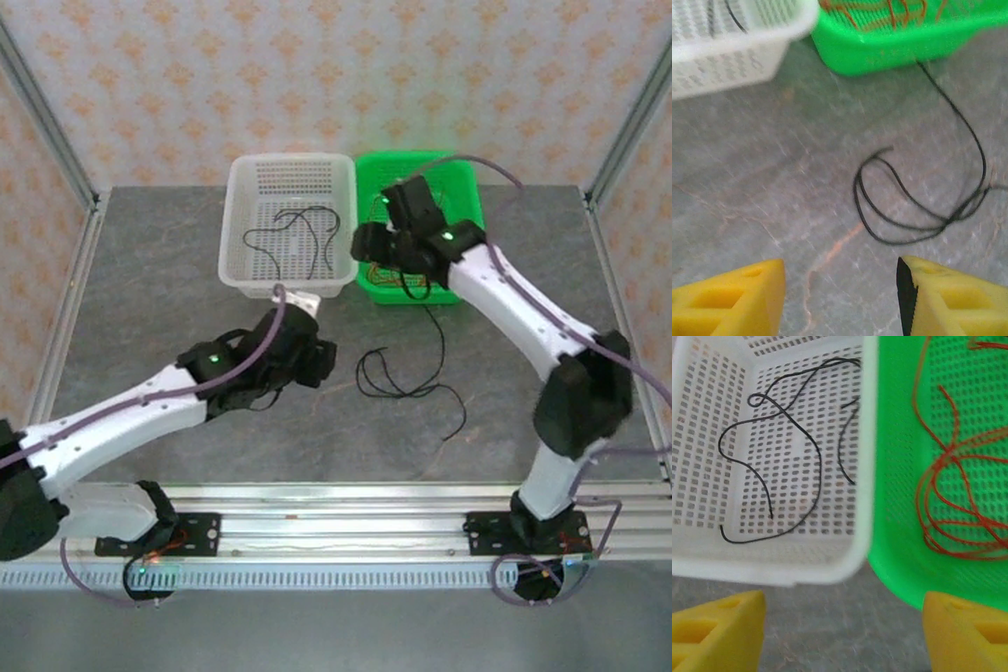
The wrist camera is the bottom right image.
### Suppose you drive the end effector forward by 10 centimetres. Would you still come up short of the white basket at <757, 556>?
yes

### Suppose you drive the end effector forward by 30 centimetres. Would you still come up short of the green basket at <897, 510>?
no

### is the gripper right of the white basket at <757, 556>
yes

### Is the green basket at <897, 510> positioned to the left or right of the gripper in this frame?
right

